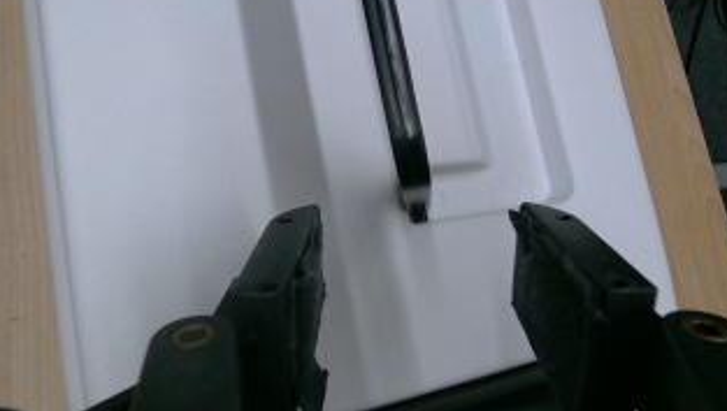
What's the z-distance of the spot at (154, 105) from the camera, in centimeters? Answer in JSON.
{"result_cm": 26.1}
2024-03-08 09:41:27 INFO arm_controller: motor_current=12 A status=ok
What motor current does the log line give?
12 A
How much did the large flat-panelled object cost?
Can't tell from the photo.
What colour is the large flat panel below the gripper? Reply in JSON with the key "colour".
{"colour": "white"}
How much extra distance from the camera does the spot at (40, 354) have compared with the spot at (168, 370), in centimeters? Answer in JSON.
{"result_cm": 16.7}
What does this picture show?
Two black gripper fingers are above a white panel with a long black bar on it, resting on a light wood surface.
